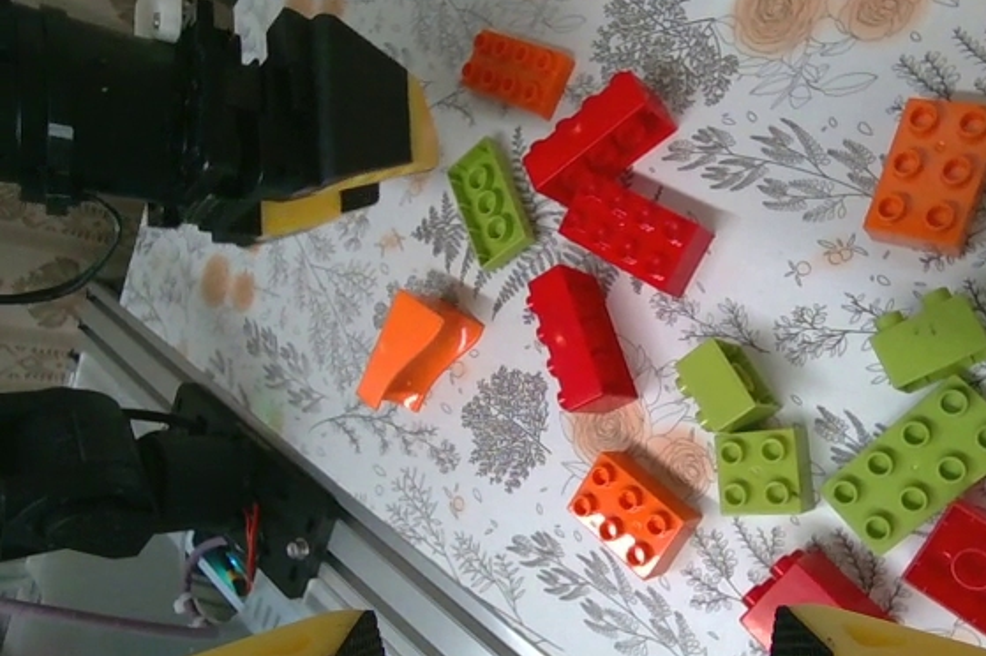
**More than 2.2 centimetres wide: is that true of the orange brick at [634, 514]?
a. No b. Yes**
b

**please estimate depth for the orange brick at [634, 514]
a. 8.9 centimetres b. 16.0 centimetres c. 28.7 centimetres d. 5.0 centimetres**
c

